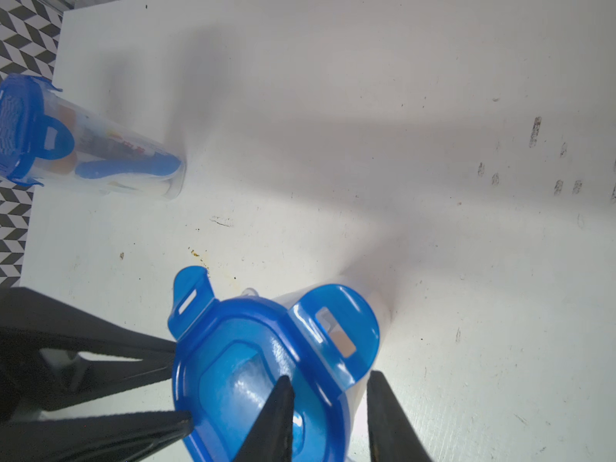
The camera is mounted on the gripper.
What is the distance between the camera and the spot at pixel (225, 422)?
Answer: I'd say 5 in.
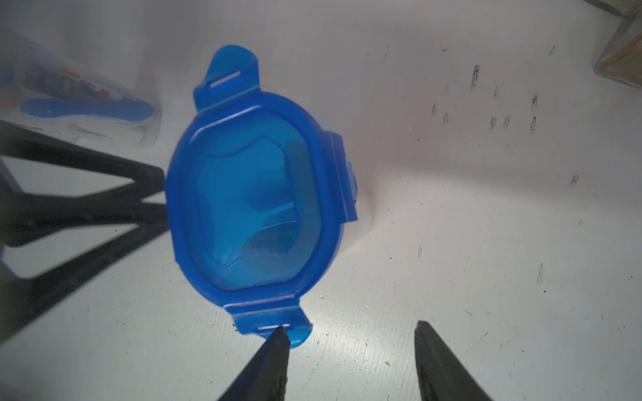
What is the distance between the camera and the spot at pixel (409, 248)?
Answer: I'd say 8 in.
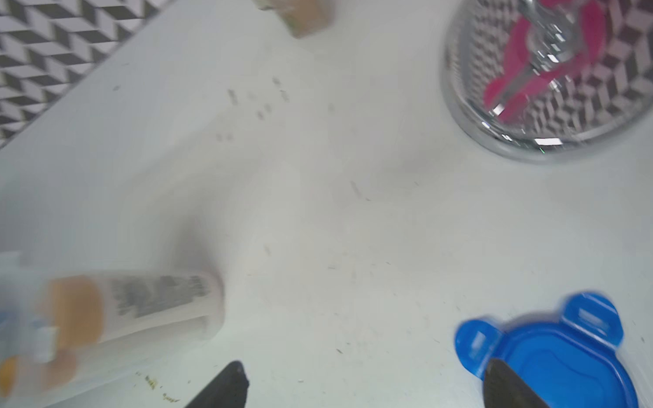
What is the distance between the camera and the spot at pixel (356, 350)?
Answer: I'd say 9 in.
